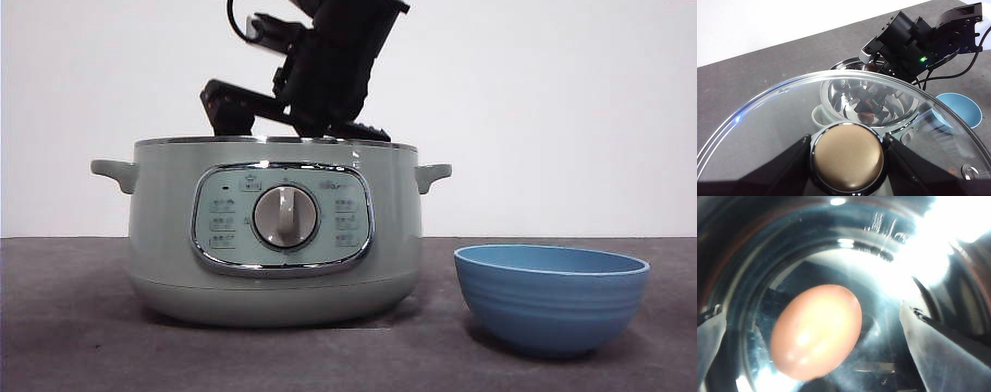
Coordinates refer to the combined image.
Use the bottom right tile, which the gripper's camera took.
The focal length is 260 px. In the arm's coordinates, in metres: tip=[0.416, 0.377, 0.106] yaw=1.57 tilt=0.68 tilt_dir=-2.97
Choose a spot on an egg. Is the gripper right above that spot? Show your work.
Egg: pixel (816, 332)
Spot straight below the gripper: (814, 312)
Offset right in the picture ≈ 0.001 m
Offset up in the picture ≈ -0.010 m
Picture right, in the arm's axes = (cos(yaw), sin(yaw)) = (cos(1.57), sin(1.57)) = (0.001, 1.000)
Picture up, in the arm's axes = (-sin(yaw), cos(yaw)) = (-1.000, 0.001)
Move = offset right × picture right + offset up × picture up = 0.001 × (0.001, 1.000) + (-0.010) × (-1.000, 0.001) = (0.010, 0.001) m
New position = tip + move = (0.416, 0.377) + (0.010, 0.001) = (0.426, 0.378) m
Distance to move = √(0.010² + 0.001²) = 0.010 m
Lined up (within 0.02 m)? 0.010 < 0.02, so yes
